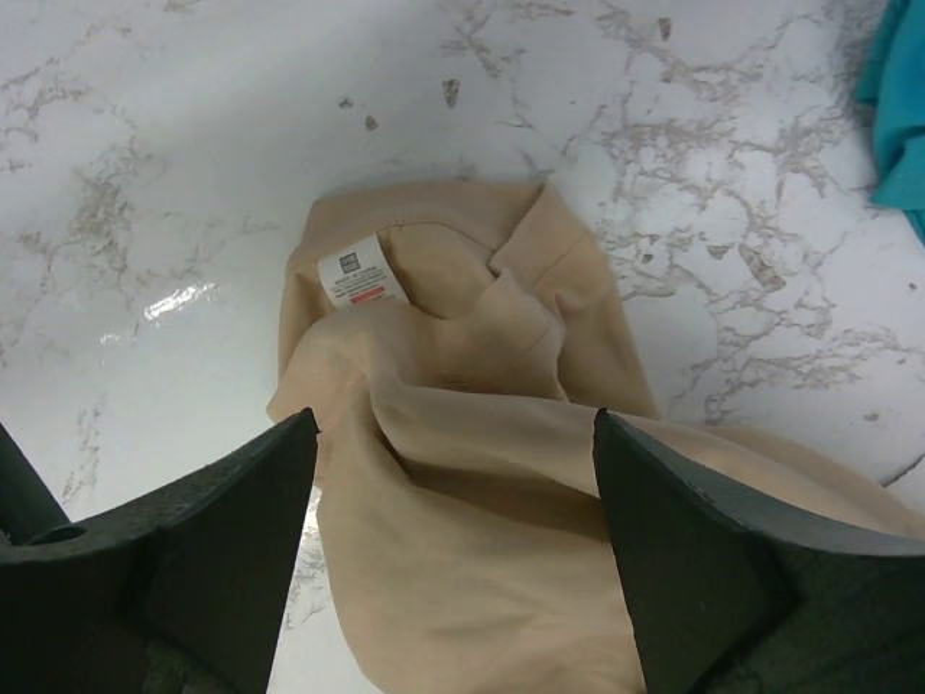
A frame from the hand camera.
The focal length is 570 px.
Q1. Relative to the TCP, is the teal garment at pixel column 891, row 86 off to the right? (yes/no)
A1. Yes

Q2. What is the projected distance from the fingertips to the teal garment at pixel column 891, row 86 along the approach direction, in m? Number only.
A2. 0.125

